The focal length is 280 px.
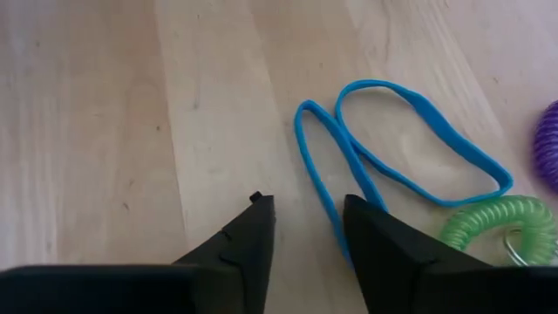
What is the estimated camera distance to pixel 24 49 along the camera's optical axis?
0.371 ft

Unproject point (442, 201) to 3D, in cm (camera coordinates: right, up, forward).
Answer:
(5.7, -1.5, 9.9)

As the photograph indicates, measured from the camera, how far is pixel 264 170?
10.4cm

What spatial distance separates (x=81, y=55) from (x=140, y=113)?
37 millimetres

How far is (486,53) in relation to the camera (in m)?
0.121

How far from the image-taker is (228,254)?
0.201 feet

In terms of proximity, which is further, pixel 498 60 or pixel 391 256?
pixel 498 60

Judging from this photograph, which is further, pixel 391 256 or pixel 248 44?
pixel 248 44

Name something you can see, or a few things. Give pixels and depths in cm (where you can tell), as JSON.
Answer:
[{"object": "blue rubber band", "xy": [410, 143]}, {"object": "green coil", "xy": [493, 228], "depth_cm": 9.8}]

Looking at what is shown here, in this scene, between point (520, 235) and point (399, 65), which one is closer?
point (520, 235)

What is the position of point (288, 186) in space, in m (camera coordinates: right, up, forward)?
(0.003, -0.010, 0.103)

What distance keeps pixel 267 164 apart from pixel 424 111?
6.6 centimetres

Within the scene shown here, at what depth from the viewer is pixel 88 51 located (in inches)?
4.48

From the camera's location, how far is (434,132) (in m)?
0.111

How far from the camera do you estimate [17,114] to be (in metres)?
0.106

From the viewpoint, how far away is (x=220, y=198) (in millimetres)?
101

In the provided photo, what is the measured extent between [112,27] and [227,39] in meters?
0.049

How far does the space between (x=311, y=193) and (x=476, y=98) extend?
0.080 meters
